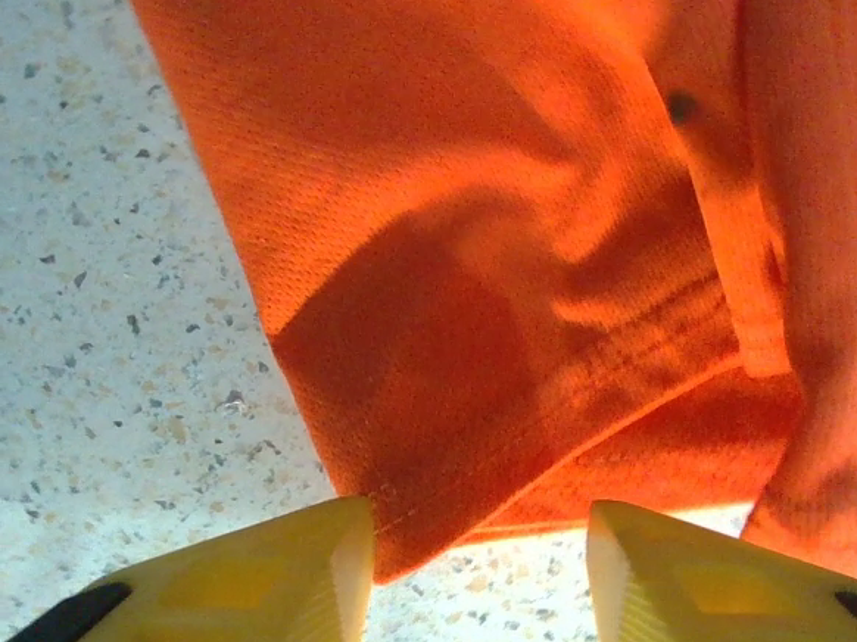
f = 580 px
- Starting from the current fingertip position, how should the arm move in the gripper frame to reach the shirt at pixel (486, 262), in centimeters? Positive means right and up and forward.
= (0.1, 3.1, 4.0)
